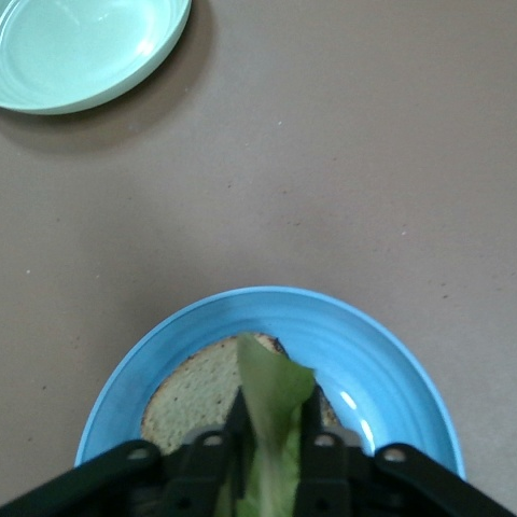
If the robot picked up the plate at x=393, y=355, it would carry it to the green lettuce leaf at x=273, y=389 by moving it to the left in the frame.
Moving the bread at x=194, y=393 over to the plate at x=393, y=355 requires a horizontal shift in the frame to the right.
toward the bread at x=194, y=393, the camera-relative depth direction for the green lettuce leaf at x=273, y=389: farther
versus the plate at x=393, y=355, the green lettuce leaf at x=273, y=389 in camera depth: closer
